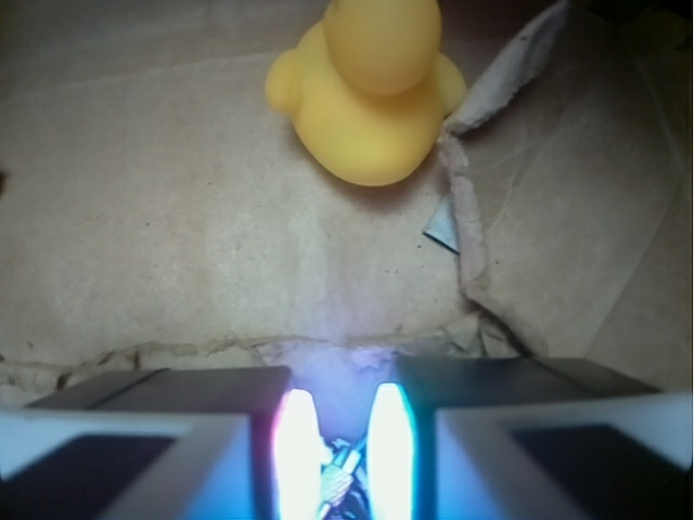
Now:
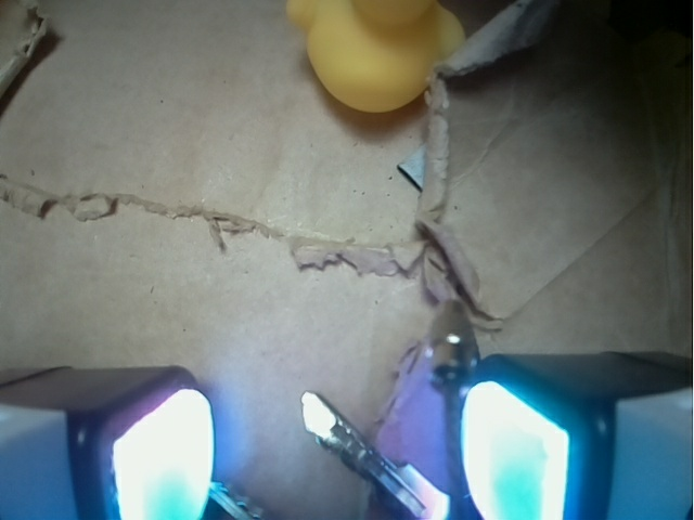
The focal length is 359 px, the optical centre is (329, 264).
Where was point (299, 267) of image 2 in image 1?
[356, 372]
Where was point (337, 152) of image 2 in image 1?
[356, 232]
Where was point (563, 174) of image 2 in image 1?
[592, 194]
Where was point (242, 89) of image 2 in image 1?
[232, 187]
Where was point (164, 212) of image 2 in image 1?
[194, 352]
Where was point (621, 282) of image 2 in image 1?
[671, 291]
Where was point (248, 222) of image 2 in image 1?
[289, 339]
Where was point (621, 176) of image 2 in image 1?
[647, 178]
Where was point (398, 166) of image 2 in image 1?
[424, 232]
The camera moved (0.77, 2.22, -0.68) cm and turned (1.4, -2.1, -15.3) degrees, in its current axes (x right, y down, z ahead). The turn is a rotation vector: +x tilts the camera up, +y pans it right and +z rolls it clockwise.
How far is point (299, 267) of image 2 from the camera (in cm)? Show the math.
Same point in image 1: (356, 372)
Lens distortion: small
Corrected for the turn = (356, 372) rotated by (-1.4, 2.1, 15.3) degrees = (338, 387)
Shift in y = 387 - 267 = 120 px
Pixels from centre = 387 - 264 = 123 px
Depth = (focal length × move down - pixels from centre × move ahead) / shift = (359 × 2.22 - 123 × (-0.68)) / 120 = (796.98 - (-83.64)) / 120 = 880.62 / 120 = 7.3 cm
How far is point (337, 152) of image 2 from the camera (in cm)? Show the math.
Same point in image 1: (356, 232)
Lens distortion: small
Corrected for the turn = (356, 232) rotated by (-1.4, 2.1, 15.3) degrees = (375, 251)
Shift in y = 251 - 152 = 99 px
Pixels from centre = 251 - 264 = -13 px
Depth = (focal length × move down - pixels from centre × move ahead) / shift = (359 × 2.22 - (-13) × (-0.68)) / 99 = (796.98 - 8.84) / 99 = 788.14 / 99 = 8.0 cm
